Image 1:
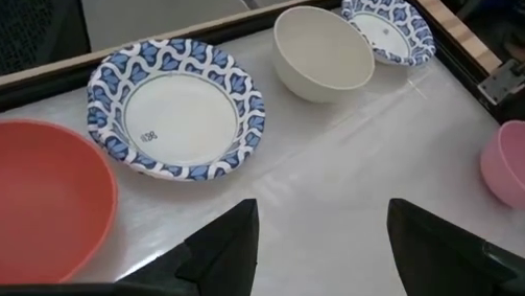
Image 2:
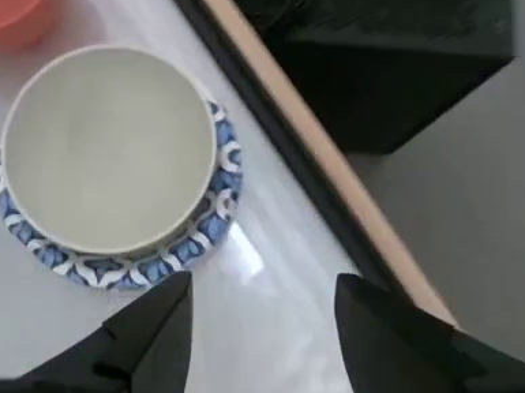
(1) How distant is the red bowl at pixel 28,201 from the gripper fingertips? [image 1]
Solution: 319 millimeters
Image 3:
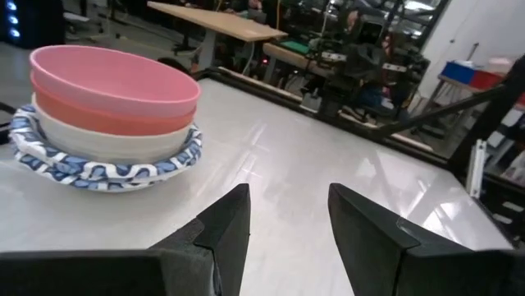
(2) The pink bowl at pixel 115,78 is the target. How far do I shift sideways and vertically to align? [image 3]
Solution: Left by 201 millimeters; up by 28 millimeters
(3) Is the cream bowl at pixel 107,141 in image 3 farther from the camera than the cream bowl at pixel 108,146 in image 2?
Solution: No
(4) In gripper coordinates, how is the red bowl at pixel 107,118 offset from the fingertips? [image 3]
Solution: Left by 146 millimeters; up by 5 millimeters; forward by 127 millimeters
